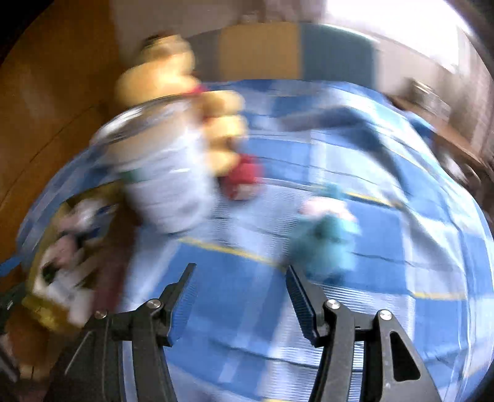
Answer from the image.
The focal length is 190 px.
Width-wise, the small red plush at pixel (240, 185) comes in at 7.0 cm.
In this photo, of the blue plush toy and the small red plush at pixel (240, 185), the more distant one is the small red plush.
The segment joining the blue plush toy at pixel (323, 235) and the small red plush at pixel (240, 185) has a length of 14.4 cm.
